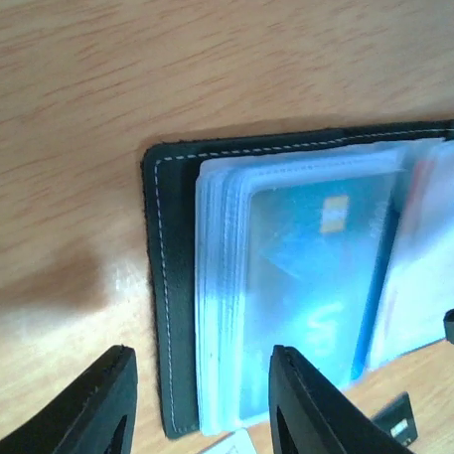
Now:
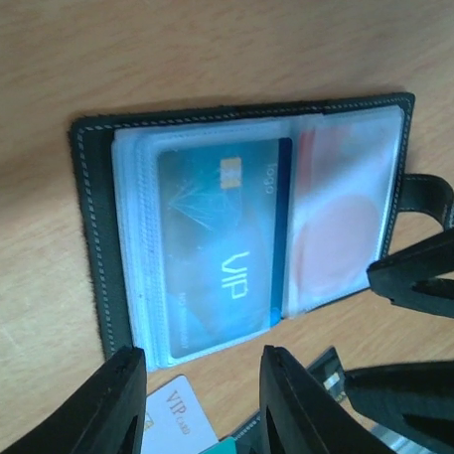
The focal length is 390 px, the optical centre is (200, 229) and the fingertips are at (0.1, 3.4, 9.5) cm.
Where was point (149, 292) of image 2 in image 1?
[222, 351]
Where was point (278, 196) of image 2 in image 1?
[382, 240]
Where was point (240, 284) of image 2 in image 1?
[325, 339]
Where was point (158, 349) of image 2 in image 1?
[224, 411]
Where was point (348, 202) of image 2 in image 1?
out of view
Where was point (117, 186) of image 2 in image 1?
[198, 231]
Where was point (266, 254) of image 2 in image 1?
[358, 307]
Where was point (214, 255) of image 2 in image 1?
[301, 310]
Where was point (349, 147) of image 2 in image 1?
out of view
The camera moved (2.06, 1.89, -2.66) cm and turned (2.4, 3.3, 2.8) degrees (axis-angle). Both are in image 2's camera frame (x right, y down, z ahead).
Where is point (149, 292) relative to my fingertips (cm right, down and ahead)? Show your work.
Match in image 1: (222, 351)
Lens distortion: small
With the camera's turn undone = (222, 351) rotated by (-2.4, -3.3, -2.8) degrees = (206, 368)
Shift in y = 368 - 292 = 76 px
Pixels from centre = 368 - 229 = 139 px
Depth = (focal length * move down - pixels from centre * move ahead) / shift = (390 * 1.89 - 139 * (-2.66)) / 76 = (737.1 - (-369.74)) / 76 = 1106.84 / 76 = 14.6 cm
Right of the camera = (x - centre x) * depth / focal length = (149 - 200) * 14.6 / 390 = -1.9 cm
Down from the camera = (y - centre y) * depth / focal length = (292 - 229) * 14.6 / 390 = 2.4 cm
Offset = (right, down, depth) - fingertips = (-1.9, 2.4, 14.6) - (0.1, 3.4, 9.5) = (-2.0, -1.0, 5.1) cm
Between the fingers? no
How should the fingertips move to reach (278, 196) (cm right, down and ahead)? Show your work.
Match in image 1: (382, 240)
Lens distortion: small
With the camera's turn undone = (382, 240) rotated by (-2.4, -3.3, -2.8) degrees = (356, 248)
Shift in x = 356 - 278 = 78 px
Pixels from centre = 356 - 200 = 156 px
Depth = (focal length * move right - pixels from centre * move ahead) / shift = (390 * 2.06 - 156 * (-2.66)) / 78 = (803.4 - (-414.96)) / 78 = 1218.36 / 78 = 15.6 cm
Right of the camera = (x - centre x) * depth / focal length = (278 - 200) * 15.6 / 390 = 3.1 cm
Down from the camera = (y - centre y) * depth / focal length = (196 - 229) * 15.6 / 390 = -1.3 cm
Offset = (right, down, depth) - fingertips = (3.1, -1.3, 15.6) - (0.1, 3.4, 9.5) = (3.0, -4.7, 6.1) cm
Between the fingers? no
